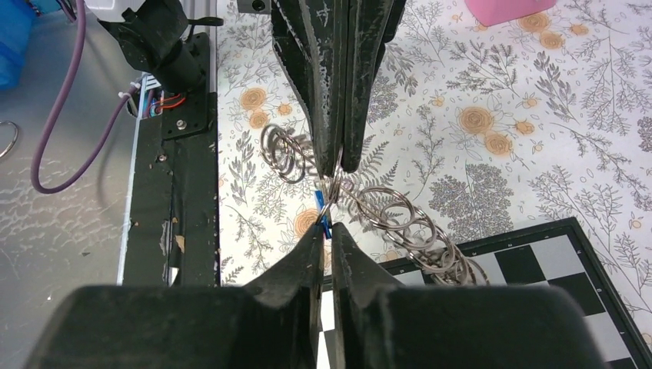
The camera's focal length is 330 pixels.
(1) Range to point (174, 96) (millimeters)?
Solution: Its depth is about 495 mm.
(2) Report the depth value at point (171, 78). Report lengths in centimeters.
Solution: Approximately 46.7 cm.
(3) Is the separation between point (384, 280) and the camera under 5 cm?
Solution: no
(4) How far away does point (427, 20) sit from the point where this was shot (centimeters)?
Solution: Maybe 48.6 cm.
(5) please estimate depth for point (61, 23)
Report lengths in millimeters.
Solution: The camera is 643 mm from point (61, 23).
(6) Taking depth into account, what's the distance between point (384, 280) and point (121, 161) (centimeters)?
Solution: It's about 50.8 cm.
